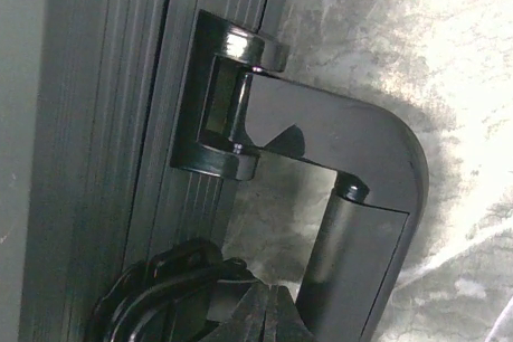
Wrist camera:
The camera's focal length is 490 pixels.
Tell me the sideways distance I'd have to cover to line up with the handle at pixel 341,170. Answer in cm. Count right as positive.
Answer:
2.0
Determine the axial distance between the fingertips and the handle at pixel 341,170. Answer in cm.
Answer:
1.1
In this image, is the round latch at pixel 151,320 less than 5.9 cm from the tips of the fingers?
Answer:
Yep.
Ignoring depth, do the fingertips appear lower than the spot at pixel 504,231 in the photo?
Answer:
Yep.
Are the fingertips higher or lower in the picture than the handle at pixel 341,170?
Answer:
Lower.
